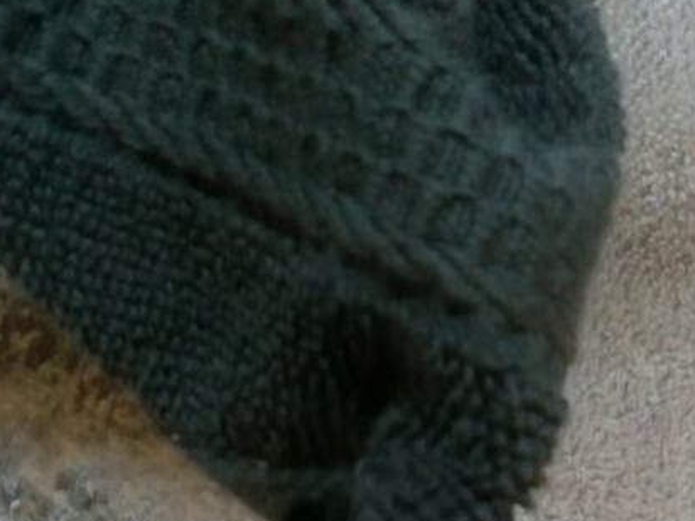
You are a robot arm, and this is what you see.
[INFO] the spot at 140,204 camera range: 14.4 centimeters
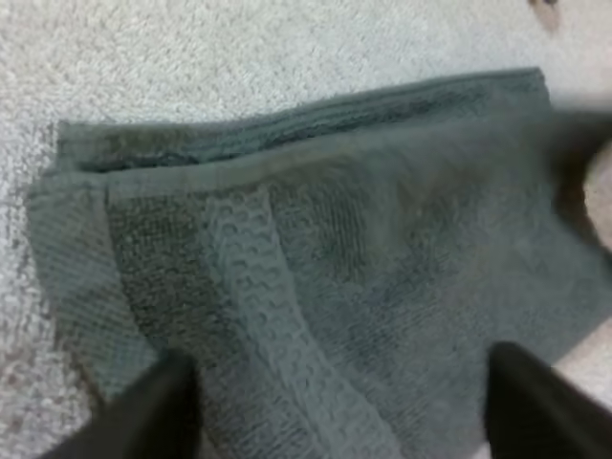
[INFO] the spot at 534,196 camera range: 29.3 centimeters
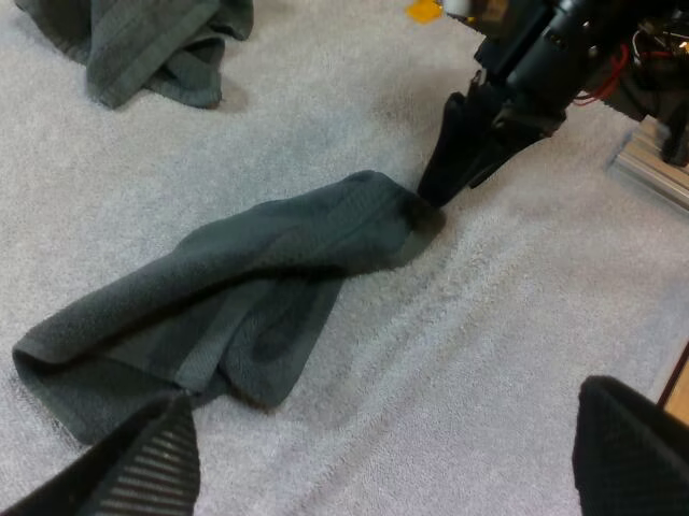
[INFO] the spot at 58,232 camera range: 44.7 centimeters
